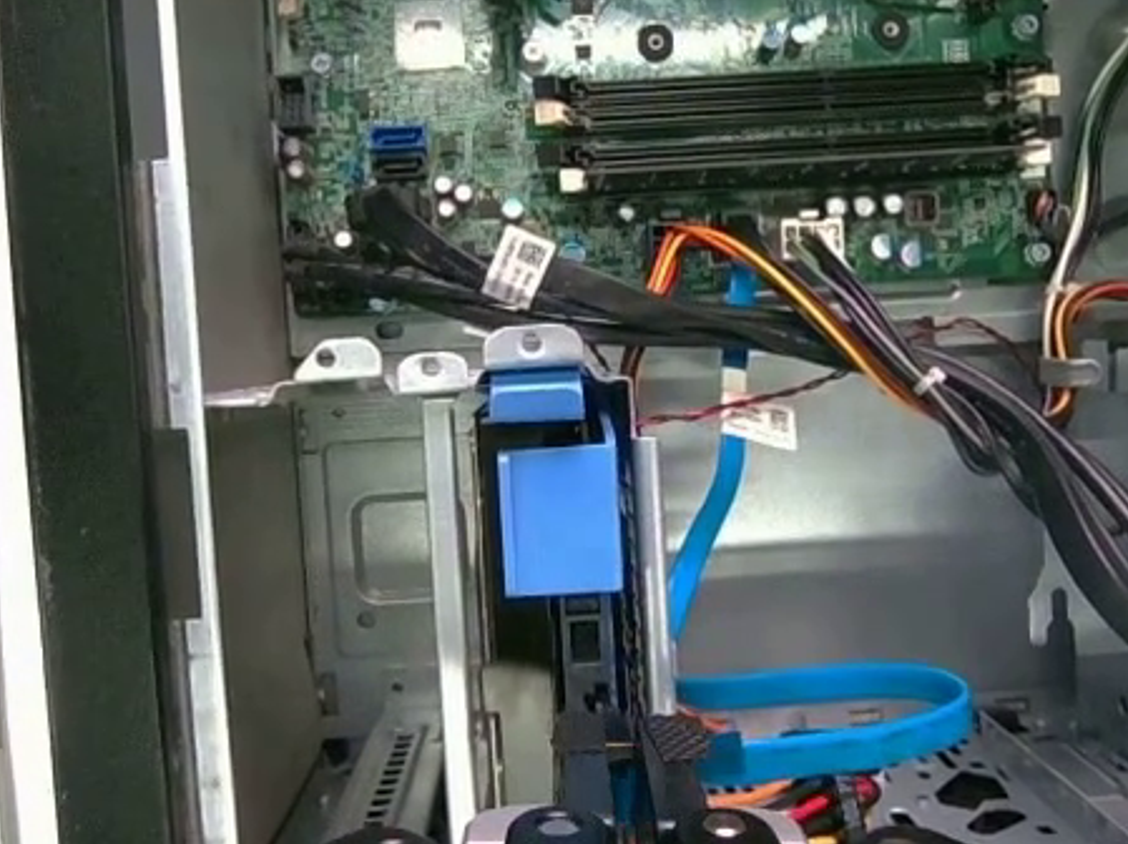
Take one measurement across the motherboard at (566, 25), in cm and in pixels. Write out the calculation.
True span ≈ 24.4 cm
Edge pixels: (272, 25), (1043, 25)
Span in pixels = 1043 − 272 = 771 px
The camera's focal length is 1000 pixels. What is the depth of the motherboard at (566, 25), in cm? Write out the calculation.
Depth = focal length × true span / span in pixels = 1000 × 24.4 / 771 = 31.6 cm
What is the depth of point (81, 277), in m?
0.158
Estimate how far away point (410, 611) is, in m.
0.330
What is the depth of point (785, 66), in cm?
31.6
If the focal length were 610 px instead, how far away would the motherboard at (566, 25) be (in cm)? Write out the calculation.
Depth = focal length × true span / span in pixels = 610 × 24.4 / 771 = 19.3 cm
